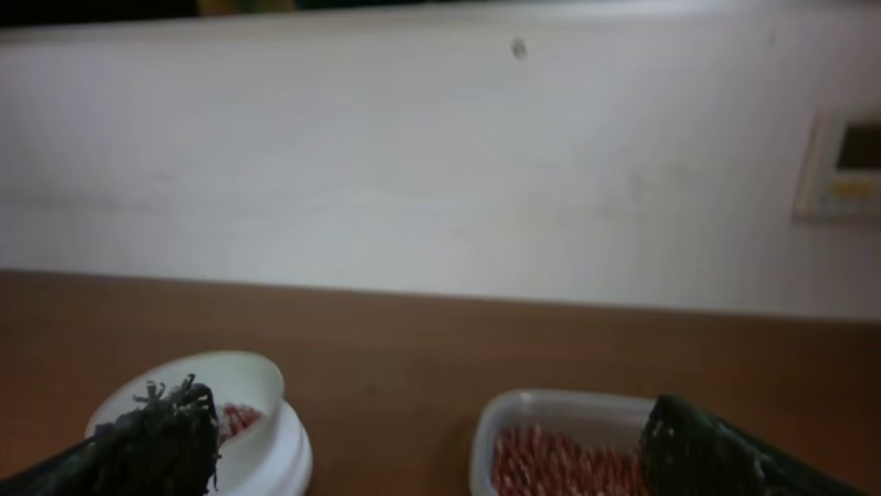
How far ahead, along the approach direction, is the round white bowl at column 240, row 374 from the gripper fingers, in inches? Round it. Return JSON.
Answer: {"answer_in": 8}
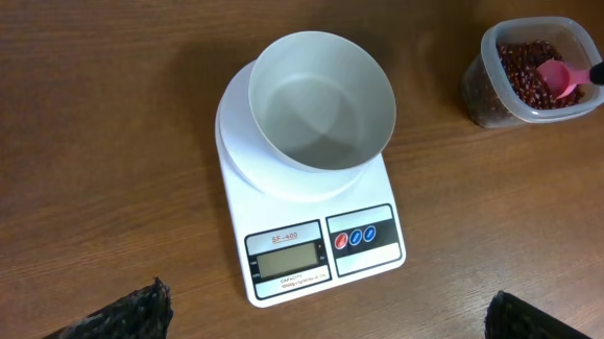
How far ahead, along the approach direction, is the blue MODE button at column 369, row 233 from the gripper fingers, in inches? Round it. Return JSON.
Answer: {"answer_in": 8}
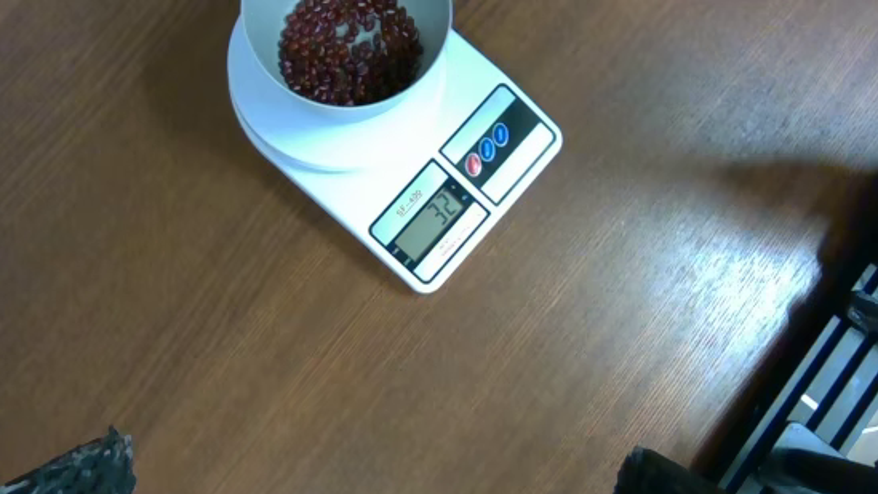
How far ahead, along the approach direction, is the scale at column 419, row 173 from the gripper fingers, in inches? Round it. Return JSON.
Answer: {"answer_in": 11}
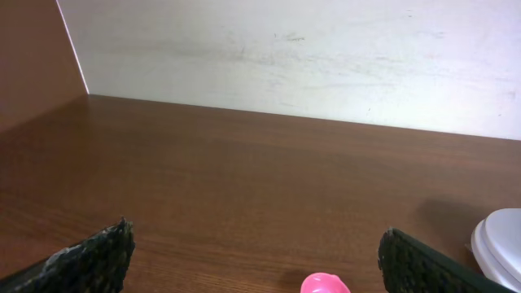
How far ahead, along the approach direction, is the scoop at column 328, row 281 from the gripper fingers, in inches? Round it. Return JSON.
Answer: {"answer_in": 4}
